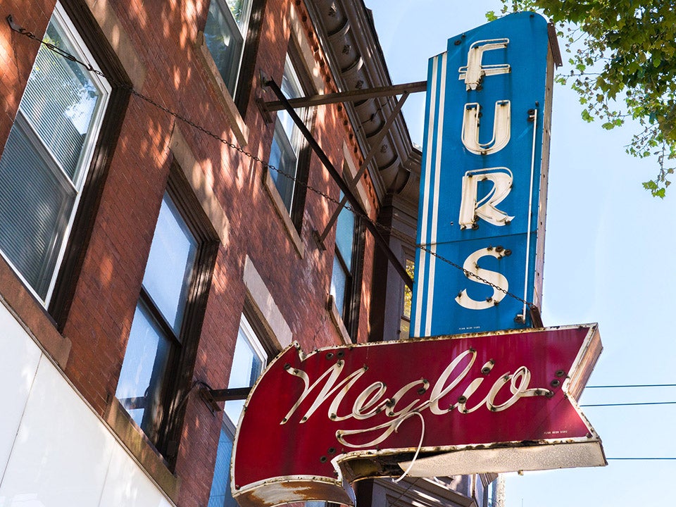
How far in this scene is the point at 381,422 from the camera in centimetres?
674

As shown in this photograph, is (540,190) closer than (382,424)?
No

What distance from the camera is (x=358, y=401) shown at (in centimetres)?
694

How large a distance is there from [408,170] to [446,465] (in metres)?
9.74

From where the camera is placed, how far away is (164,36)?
28.4 ft

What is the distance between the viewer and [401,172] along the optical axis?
52.4ft

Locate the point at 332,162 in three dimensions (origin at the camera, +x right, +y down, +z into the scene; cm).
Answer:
(-8, -126, 1338)

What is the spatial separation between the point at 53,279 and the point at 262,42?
5264 millimetres

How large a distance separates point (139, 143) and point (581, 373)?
3.92 metres

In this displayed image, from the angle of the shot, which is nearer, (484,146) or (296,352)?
(296,352)

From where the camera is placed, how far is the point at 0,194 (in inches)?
251

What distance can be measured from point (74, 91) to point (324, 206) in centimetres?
602

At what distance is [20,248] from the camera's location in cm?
652

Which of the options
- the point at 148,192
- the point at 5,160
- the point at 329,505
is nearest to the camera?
the point at 5,160

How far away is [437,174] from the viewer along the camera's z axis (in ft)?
29.9

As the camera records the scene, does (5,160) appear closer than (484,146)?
Yes

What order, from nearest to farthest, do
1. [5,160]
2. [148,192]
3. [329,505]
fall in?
[5,160] < [148,192] < [329,505]

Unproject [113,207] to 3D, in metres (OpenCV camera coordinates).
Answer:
(-1.71, -0.35, 7.41)

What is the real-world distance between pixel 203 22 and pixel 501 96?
3.04m

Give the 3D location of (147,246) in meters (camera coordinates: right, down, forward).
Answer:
(-1.55, -0.05, 7.93)

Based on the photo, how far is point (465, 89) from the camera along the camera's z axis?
9696mm

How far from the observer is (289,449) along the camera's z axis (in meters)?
6.89

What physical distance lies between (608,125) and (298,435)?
887 centimetres
